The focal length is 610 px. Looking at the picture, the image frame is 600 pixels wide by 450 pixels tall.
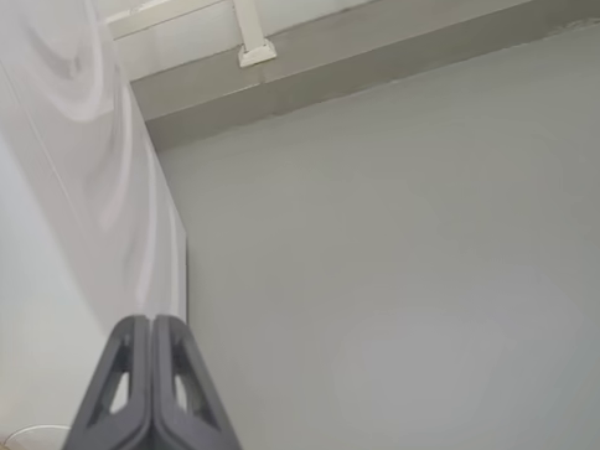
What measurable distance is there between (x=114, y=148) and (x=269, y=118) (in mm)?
709

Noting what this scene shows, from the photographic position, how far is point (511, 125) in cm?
108.5

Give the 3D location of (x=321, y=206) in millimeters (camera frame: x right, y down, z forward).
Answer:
(28, -30, 1023)

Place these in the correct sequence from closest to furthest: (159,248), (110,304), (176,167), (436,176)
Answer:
1. (110,304)
2. (159,248)
3. (436,176)
4. (176,167)

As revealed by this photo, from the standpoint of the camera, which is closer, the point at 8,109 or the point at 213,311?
the point at 8,109

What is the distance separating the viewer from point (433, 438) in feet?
2.04

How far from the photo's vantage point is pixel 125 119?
0.77 metres

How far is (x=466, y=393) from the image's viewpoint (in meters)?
0.66

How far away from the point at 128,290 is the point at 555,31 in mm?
993

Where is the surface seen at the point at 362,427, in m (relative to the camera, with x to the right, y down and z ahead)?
(0.062, 0.205, 0.646)

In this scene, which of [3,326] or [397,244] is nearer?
[3,326]

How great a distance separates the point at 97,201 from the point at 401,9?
1.06m

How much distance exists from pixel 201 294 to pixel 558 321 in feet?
1.44

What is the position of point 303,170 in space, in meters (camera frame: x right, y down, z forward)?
(-0.001, -0.097, 1.141)

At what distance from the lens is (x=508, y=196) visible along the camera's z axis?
36.74 inches

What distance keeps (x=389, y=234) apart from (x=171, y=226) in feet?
1.01

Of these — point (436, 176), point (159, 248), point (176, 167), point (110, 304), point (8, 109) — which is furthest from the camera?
point (176, 167)

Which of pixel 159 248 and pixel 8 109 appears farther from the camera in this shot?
pixel 159 248

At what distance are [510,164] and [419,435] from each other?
0.50m

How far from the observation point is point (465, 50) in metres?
1.33

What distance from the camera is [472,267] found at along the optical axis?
82.6 centimetres

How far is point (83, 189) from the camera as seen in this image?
20.74 inches

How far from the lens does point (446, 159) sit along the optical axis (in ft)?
3.46
